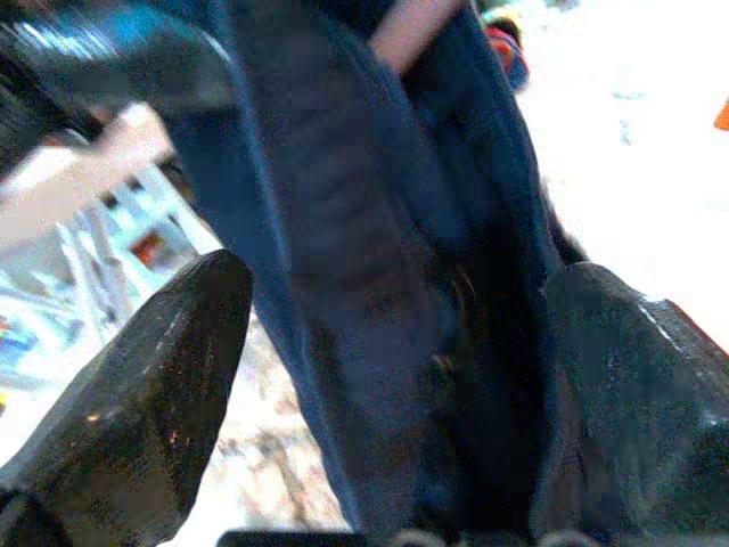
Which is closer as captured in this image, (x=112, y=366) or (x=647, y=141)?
(x=112, y=366)

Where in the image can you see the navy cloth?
(376,228)

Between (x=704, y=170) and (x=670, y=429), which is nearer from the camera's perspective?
(x=670, y=429)

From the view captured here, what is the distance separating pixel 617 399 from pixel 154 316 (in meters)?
0.075

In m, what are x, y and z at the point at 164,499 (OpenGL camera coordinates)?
(-0.028, -0.032, -0.064)

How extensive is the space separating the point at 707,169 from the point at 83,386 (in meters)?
1.301

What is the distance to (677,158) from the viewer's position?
3.616 feet

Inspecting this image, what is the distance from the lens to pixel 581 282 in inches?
3.60

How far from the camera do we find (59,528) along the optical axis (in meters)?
0.061

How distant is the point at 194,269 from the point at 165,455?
0.033 metres

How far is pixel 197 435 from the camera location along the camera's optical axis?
6.9 centimetres

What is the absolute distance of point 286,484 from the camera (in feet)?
2.889

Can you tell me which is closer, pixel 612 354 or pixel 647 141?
pixel 612 354

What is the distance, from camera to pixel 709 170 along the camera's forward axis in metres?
1.040

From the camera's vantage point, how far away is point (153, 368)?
2.44 inches

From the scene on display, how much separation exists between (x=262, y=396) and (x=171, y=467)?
3.353 ft

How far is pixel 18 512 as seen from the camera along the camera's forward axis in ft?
0.231

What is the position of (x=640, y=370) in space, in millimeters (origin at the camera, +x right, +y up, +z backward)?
(42, -16, -70)
